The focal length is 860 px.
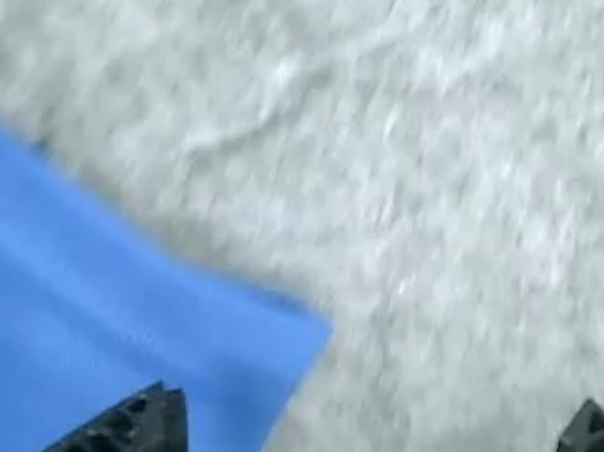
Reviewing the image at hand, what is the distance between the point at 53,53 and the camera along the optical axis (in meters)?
0.13

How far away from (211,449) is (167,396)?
0.03 meters

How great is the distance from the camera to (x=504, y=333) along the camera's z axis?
146 mm

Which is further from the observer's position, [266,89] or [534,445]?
[534,445]

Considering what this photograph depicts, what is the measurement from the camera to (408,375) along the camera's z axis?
0.483ft

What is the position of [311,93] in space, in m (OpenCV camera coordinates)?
(0.001, -0.020, 0.132)

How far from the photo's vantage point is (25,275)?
0.14m

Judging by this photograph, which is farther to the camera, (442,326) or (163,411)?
(442,326)

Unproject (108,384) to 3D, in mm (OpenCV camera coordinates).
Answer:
(-33, 27, 143)

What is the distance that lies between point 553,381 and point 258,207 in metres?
0.06

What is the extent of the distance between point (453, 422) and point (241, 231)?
0.05 metres

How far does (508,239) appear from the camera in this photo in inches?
5.57

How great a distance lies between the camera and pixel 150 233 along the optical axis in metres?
0.14

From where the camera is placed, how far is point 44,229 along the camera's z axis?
5.31 inches

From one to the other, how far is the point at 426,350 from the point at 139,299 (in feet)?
0.16

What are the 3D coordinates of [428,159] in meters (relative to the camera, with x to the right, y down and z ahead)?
(0.020, -0.010, 0.137)

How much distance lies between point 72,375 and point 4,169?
0.04 meters

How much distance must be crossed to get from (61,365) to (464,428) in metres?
0.07

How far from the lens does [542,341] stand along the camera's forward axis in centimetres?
14.7

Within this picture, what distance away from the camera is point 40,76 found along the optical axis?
12.8cm
